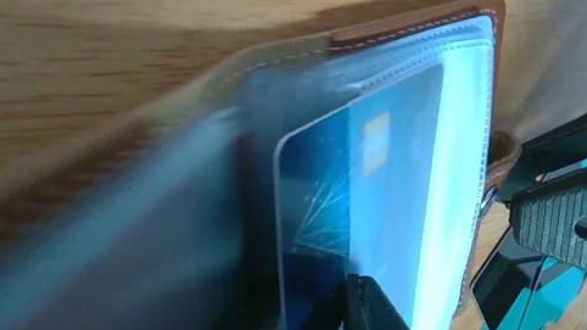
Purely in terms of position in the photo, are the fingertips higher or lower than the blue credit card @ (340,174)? lower
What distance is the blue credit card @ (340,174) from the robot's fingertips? about 2.9 centimetres
